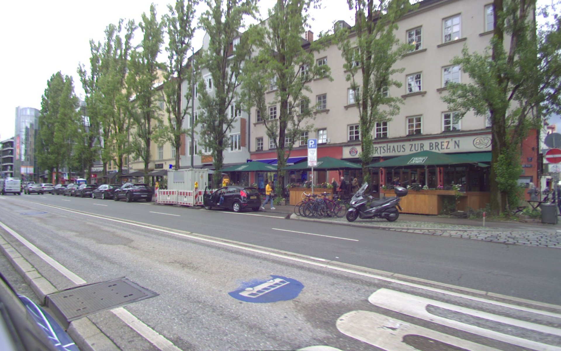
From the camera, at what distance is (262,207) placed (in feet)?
56.8

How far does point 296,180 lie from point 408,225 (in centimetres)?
2648

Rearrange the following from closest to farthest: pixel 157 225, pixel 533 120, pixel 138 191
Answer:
pixel 157 225, pixel 533 120, pixel 138 191

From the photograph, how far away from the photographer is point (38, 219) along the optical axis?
11352mm

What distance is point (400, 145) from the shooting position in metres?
21.2

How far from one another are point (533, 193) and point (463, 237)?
9.52m

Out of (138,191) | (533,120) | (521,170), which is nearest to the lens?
(521,170)

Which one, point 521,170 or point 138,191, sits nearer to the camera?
point 521,170

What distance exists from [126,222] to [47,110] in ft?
228

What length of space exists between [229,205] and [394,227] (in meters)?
8.87

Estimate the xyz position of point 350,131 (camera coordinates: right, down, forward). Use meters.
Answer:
(6.19, -3.53, 24.41)

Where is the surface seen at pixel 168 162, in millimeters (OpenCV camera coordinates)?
(-15773, -1737, 42807)

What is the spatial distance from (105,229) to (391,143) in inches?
754

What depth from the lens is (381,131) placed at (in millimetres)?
22220

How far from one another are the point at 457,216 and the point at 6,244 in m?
13.1

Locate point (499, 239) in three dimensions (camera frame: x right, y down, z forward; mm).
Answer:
(6454, 1808, 8422)

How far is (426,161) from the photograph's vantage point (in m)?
14.0

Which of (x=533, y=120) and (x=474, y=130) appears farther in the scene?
(x=474, y=130)

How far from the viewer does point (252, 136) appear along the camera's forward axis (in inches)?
1239

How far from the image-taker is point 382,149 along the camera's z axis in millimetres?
22054

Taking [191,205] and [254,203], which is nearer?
[254,203]

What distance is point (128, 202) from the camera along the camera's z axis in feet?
79.4

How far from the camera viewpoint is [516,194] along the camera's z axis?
484 inches
